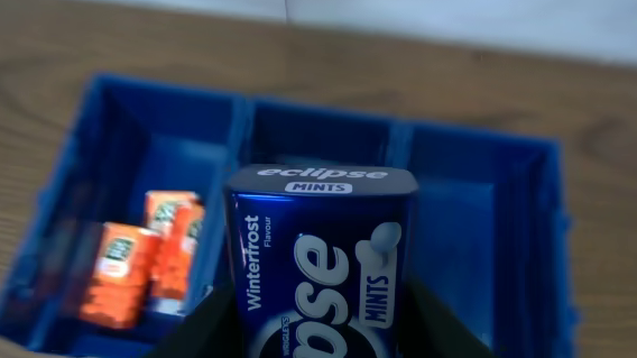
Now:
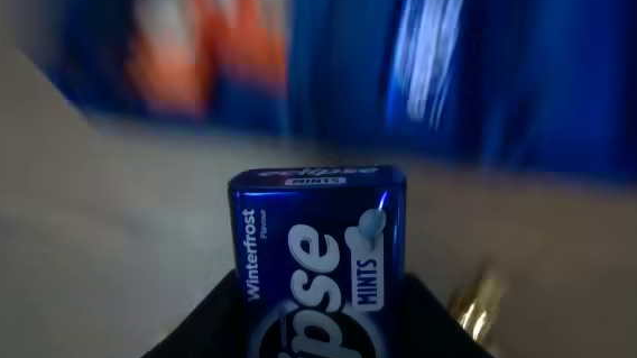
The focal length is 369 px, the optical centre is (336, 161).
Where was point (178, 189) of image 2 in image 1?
out of view
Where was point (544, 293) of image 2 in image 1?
out of view
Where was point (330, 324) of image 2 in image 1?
moved
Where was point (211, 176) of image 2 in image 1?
out of view
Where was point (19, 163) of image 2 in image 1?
out of view
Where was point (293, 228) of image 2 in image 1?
moved
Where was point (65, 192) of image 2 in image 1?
out of view
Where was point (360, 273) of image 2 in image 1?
moved
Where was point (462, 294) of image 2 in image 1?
out of view
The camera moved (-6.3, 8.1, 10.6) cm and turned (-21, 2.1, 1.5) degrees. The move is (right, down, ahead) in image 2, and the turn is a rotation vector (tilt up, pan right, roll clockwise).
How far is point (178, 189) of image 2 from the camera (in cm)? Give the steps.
In image 1: out of view, so can't triangulate
Depth ≈ 17.2 cm
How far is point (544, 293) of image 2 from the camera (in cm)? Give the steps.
In image 1: out of view, so can't triangulate
Depth ≈ 18.6 cm
